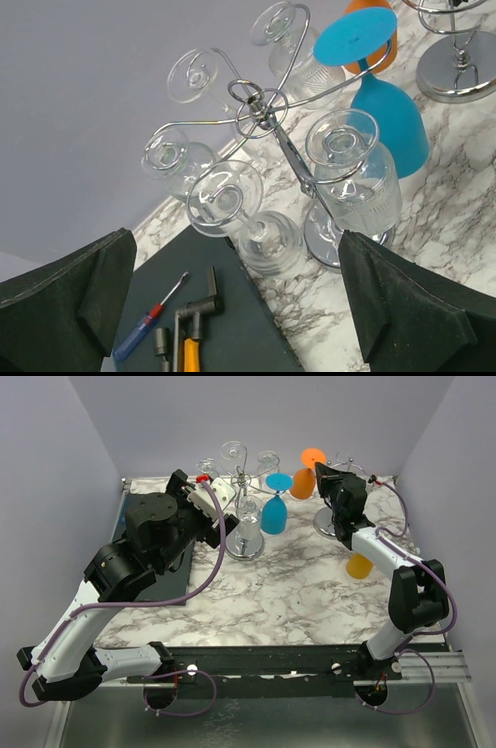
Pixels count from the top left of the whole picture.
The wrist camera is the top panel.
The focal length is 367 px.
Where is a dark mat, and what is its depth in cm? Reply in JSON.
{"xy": [241, 356], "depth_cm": 54.7}
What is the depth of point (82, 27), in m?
0.55
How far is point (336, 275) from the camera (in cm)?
58.0
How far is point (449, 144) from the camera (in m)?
0.59
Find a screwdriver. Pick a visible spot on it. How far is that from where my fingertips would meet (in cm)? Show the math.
Where the fingertips would meet: at (236, 239), depth ≈ 14.9 cm
Screwdriver: at (149, 319), depth ≈ 63.4 cm
Forward = object depth − fingertip depth = 63.4 − 14.9 = 48.5 cm
Right of the fingertips ≈ -17.3 cm
Down from the fingertips ≈ 20.1 cm
Total distance = √(forward² + right² + down²) = √(48.5² + (-17.3)² + 20.1²) = 55.3 cm
